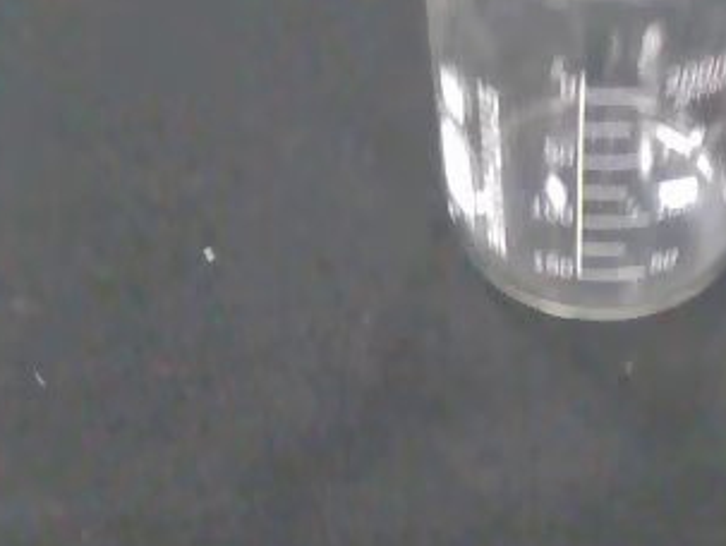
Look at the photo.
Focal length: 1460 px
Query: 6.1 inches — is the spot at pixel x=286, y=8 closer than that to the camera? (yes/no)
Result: No.
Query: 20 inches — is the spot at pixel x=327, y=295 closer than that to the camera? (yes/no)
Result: Yes.
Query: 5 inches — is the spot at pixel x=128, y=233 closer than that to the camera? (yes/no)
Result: No.
